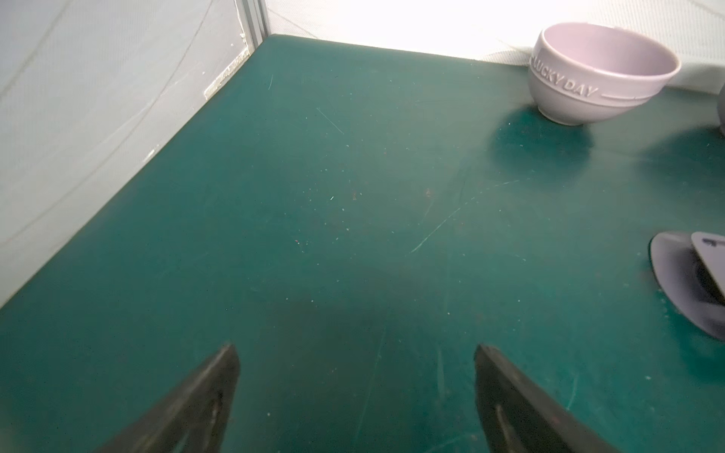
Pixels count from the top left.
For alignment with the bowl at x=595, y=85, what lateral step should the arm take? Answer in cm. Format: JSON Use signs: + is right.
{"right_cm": 20.8}

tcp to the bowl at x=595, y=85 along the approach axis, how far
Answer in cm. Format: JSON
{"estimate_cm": 18.5}

